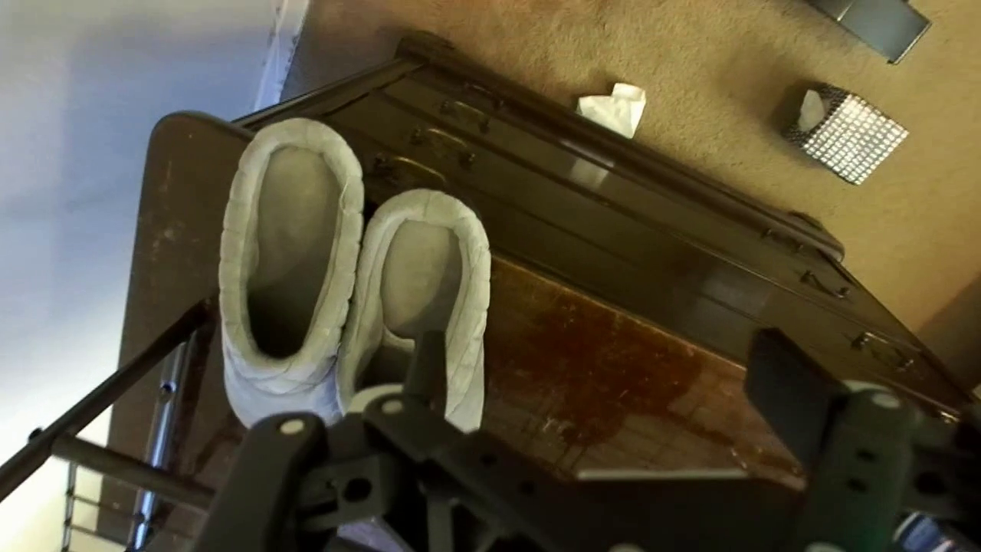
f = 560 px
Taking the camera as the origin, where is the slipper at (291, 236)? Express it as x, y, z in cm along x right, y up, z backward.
(-13.4, 2.9, -37.4)
